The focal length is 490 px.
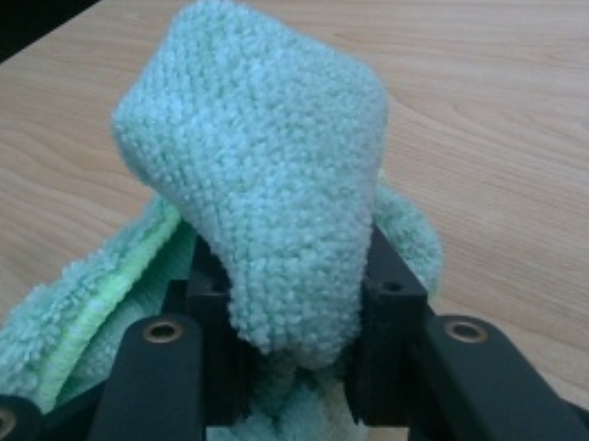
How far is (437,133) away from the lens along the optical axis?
0.226 metres

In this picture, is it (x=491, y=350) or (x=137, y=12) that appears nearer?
(x=491, y=350)

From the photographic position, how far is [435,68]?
10.39 inches

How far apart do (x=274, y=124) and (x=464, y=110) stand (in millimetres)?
179

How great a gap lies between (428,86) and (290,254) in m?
0.207

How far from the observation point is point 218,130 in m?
0.077

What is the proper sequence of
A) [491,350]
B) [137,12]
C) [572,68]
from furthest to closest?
[137,12] > [572,68] > [491,350]

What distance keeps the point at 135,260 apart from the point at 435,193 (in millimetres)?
137

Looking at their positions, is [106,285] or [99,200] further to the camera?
[99,200]

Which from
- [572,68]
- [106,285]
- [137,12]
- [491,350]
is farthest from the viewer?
[137,12]

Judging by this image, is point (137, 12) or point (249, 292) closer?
point (249, 292)

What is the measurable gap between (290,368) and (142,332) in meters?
0.028

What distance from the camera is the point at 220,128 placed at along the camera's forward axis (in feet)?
0.253

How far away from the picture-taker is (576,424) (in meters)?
0.055

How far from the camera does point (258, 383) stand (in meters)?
0.085

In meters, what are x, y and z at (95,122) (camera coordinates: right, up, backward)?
(-0.132, 0.065, -0.311)

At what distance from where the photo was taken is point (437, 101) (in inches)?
9.55

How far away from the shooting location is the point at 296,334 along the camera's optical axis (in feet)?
0.240

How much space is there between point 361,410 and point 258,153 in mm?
44

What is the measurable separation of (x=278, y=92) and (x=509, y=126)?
170 millimetres

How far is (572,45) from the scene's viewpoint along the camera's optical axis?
0.251m

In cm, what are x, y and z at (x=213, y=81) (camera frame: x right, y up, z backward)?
(-1.3, 2.3, -7.9)

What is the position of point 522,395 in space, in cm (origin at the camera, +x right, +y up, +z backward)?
(2.6, -2.0, -5.9)
